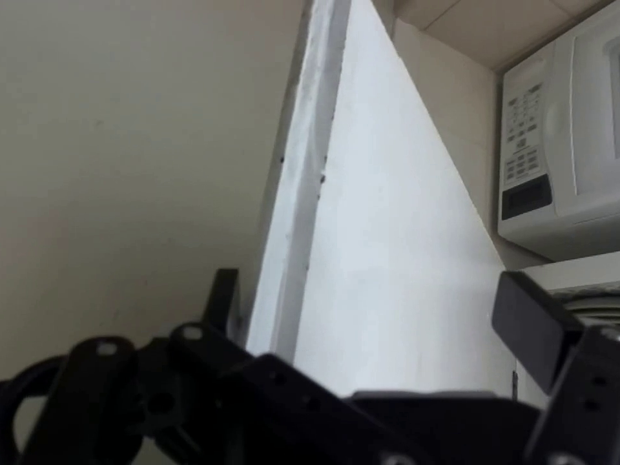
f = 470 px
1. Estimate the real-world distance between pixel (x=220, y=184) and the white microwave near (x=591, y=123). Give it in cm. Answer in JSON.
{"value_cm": 48.2}
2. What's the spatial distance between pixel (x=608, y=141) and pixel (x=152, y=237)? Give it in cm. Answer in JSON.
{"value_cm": 55.6}
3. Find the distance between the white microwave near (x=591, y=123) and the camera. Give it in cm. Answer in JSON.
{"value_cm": 63.6}
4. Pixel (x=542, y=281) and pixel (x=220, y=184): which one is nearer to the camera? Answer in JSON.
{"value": "pixel (x=220, y=184)"}
